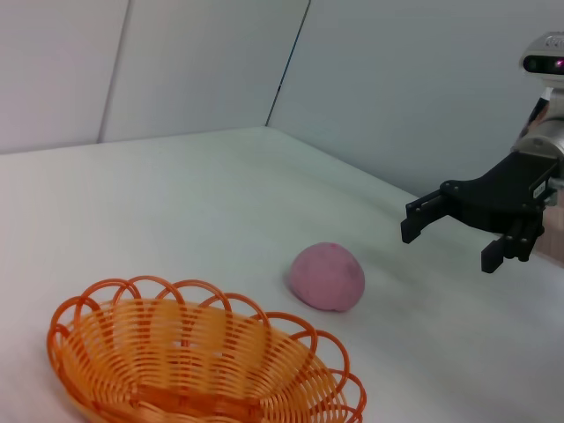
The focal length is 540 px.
Give me the range from the camera to the basket at column 195, row 361. Use cm. Just the number. -> 33.4
Range to point column 185, row 408 (cm)? Just the number. -> 31.5
Depth reading at point column 382, row 284 (cm)? Just the number. -> 54.3
